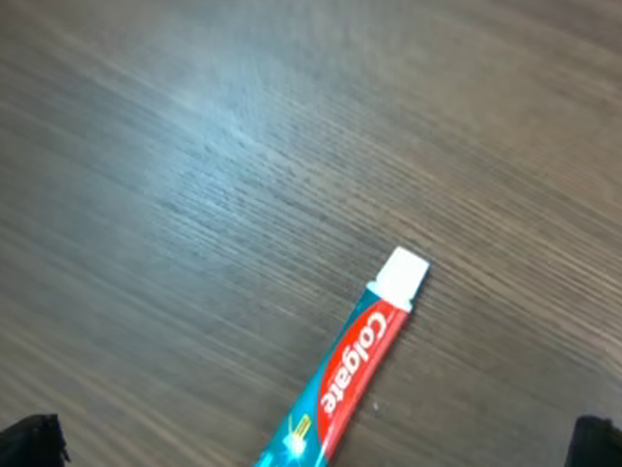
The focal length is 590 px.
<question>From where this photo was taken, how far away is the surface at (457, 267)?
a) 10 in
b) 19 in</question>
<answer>a) 10 in</answer>
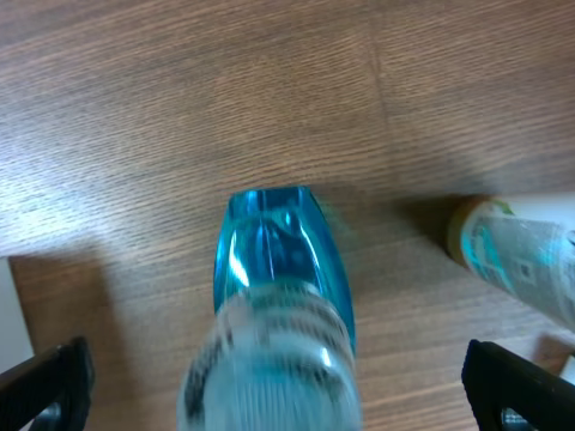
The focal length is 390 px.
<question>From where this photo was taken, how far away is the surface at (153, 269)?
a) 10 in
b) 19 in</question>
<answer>a) 10 in</answer>
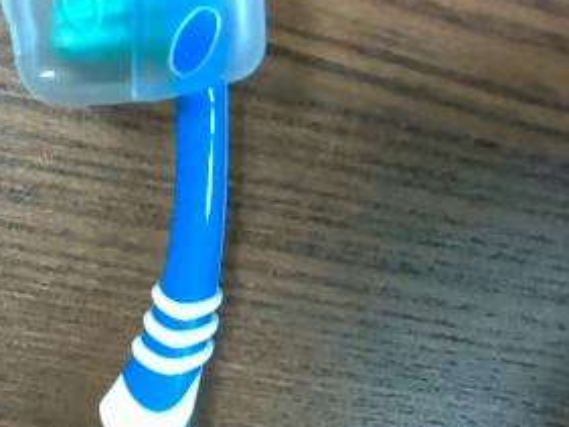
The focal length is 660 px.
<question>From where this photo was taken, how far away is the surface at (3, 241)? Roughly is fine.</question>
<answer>3 in</answer>
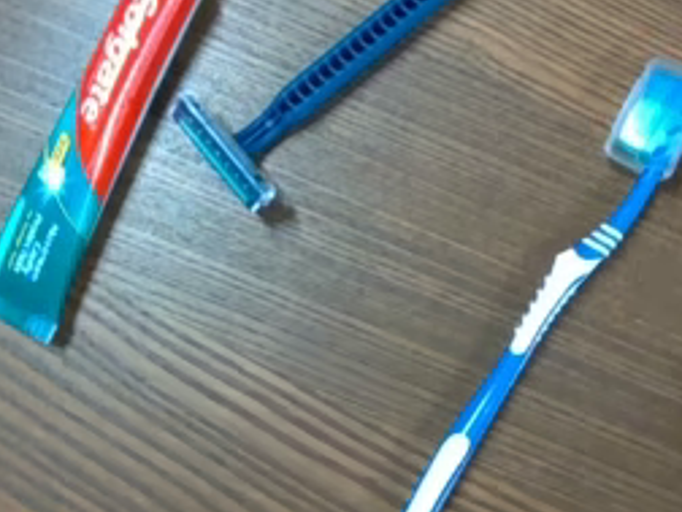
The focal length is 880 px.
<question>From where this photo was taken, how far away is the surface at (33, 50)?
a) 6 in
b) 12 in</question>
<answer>b) 12 in</answer>
